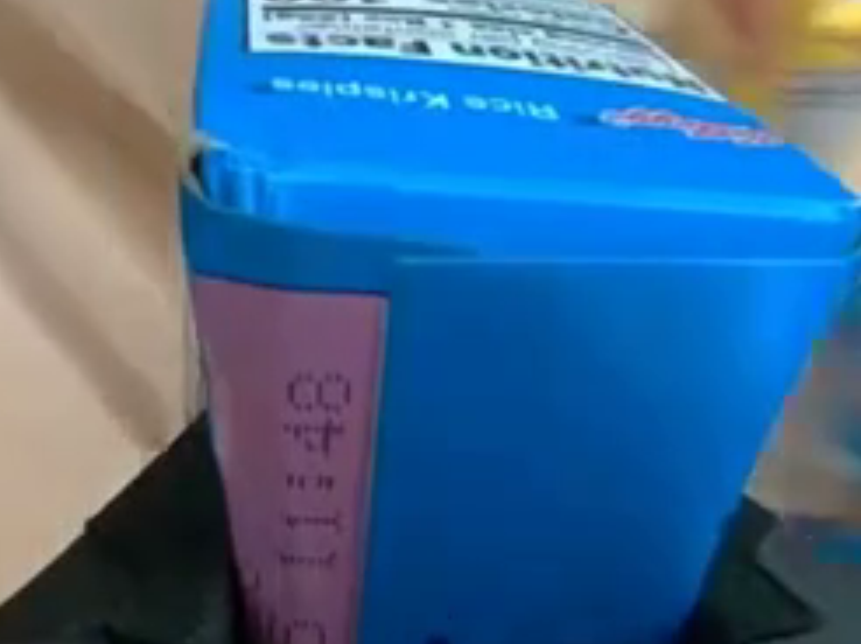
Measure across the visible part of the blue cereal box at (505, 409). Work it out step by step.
Real size ≈ 3.2 cm
Endpoints: (208, 390), (767, 427)
Size in the image = sqrt((767 - 208)^2 + (427 - 390)^2) = 560 px
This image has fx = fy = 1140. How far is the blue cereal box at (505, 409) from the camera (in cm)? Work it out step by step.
Depth = focal length * real size / size in the image = 1140 * 3.2 / 560 = 6.5 cm
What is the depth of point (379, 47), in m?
0.081
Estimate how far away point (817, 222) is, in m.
0.064
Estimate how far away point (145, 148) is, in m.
0.466
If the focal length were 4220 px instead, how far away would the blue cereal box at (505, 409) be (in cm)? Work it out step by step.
Depth = focal length * real size / size in the image = 4220 * 3.2 / 560 = 24.1 cm
